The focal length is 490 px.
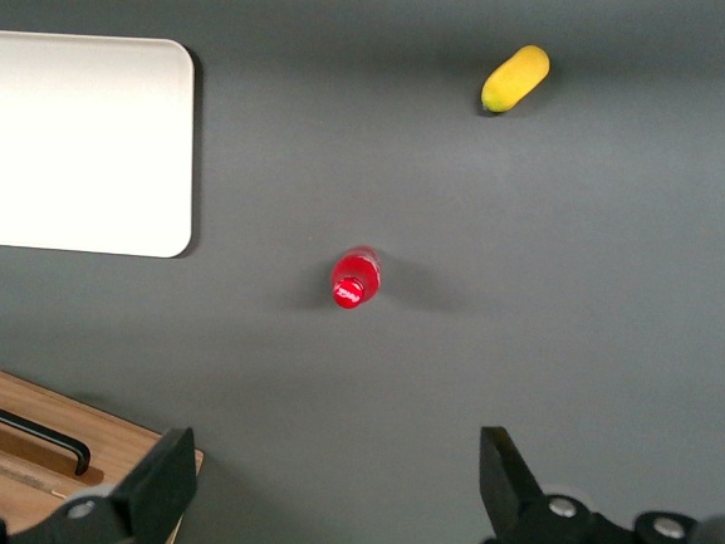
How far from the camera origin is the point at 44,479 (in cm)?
51.9

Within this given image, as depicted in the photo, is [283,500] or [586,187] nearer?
[586,187]

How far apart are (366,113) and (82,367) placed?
0.51 metres

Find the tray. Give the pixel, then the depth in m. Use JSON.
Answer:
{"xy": [69, 143], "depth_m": 0.616}

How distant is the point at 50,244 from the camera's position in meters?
0.64

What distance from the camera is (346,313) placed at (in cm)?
62.9

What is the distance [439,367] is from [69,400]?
508 millimetres

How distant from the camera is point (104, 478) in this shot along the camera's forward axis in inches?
21.63

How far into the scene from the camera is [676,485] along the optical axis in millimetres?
640

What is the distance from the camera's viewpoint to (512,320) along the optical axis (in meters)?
0.62

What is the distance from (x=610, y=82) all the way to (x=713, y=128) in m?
0.14

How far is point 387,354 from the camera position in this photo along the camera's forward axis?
635 mm

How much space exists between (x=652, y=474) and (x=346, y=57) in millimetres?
671

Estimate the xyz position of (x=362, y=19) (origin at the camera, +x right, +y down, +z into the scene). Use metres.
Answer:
(0.000, -0.304, 0.577)

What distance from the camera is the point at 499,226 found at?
23.75 inches

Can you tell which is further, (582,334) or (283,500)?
(283,500)

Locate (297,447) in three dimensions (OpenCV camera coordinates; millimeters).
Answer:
(-89, 240, 660)
